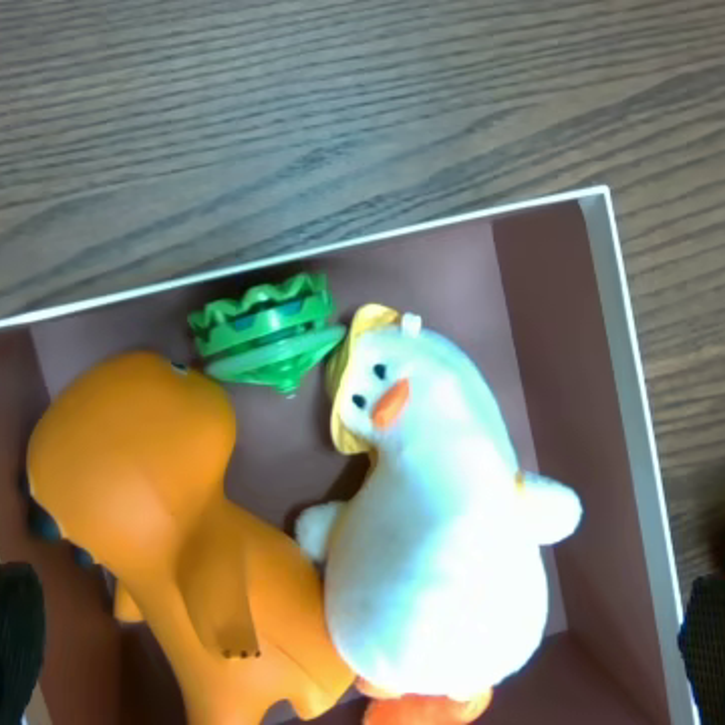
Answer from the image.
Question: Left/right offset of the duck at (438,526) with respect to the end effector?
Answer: Just about 2.3 cm to the right.

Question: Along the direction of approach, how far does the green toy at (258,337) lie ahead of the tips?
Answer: Still 12.3 cm.

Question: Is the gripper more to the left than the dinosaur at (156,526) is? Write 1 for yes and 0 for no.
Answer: 0

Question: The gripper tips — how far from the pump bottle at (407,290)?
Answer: The camera can't see the pump bottle from here.

